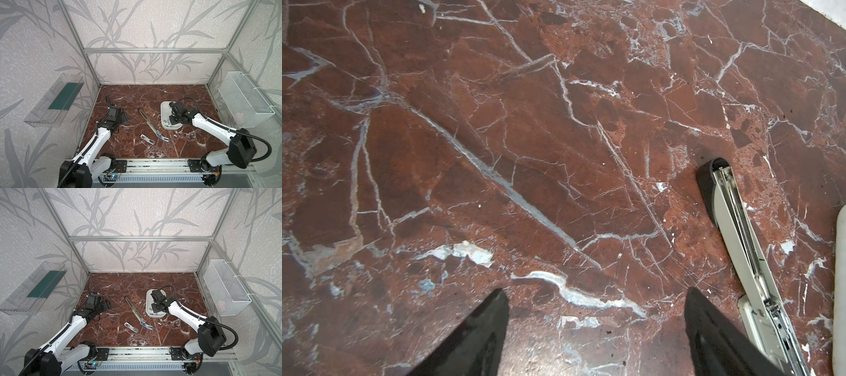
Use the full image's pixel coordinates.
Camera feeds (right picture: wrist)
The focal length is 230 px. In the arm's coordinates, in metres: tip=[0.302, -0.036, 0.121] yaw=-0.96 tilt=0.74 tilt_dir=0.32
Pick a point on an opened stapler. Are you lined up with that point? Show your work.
Opened stapler: pixel (729, 215)
Where the gripper would land if it went straight down: (559, 265)
Offset right in the picture ~ 0.163 m
Offset up in the picture ~ 0.040 m
Picture right, in the arm's axes = (cos(yaw), sin(yaw)) = (cos(-0.96), sin(-0.96)) = (0.574, -0.819)
Picture up, in the arm's axes = (-sin(yaw), cos(yaw)) = (0.819, 0.574)
Move = offset right * picture right + offset up * picture up = 0.163 * (0.574, -0.819) + 0.040 * (0.819, 0.574) = (0.126, -0.111) m
New position = tip + move = (0.302, -0.036) + (0.126, -0.111) = (0.428, -0.147) m
Length of the move = sqrt(0.126**2 + (-0.111)**2) = 0.168 m
Lined up (within 0.02 m)? 0.168 >= 0.02, so no
